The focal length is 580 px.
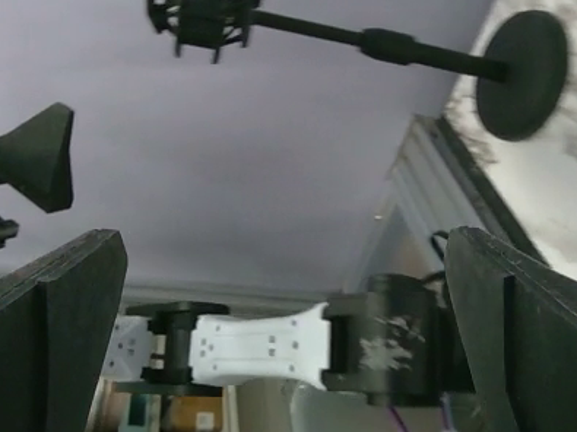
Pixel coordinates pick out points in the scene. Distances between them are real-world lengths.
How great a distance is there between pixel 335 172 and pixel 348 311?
0.30 metres

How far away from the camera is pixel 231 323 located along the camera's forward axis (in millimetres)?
521

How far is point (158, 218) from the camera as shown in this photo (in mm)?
693

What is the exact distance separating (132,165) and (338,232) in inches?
10.69

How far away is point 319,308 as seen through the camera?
439mm

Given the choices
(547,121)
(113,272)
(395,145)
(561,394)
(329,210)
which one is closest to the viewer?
(561,394)

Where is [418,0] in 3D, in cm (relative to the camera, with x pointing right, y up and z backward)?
(13.1, 21.7, -55.7)

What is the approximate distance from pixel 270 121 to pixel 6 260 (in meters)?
0.36

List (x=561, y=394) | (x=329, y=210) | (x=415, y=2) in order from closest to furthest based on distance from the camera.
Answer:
(x=561, y=394), (x=415, y=2), (x=329, y=210)

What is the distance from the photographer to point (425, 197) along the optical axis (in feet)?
2.00

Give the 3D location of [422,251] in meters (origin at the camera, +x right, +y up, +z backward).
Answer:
(0.141, -0.037, -0.604)

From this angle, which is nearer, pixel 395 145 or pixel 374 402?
pixel 374 402

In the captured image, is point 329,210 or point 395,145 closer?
point 395,145

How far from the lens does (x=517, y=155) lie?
1.535 ft

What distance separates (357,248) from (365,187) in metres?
0.10

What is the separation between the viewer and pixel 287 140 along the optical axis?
646 millimetres

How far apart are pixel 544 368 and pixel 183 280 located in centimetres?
69.8

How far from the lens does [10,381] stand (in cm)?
9.5

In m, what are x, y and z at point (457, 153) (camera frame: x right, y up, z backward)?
(0.168, 0.061, -0.558)

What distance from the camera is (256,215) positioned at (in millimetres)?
709

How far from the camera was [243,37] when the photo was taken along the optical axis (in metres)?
0.33

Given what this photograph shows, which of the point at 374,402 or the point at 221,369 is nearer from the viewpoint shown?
the point at 374,402

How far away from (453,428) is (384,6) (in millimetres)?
401
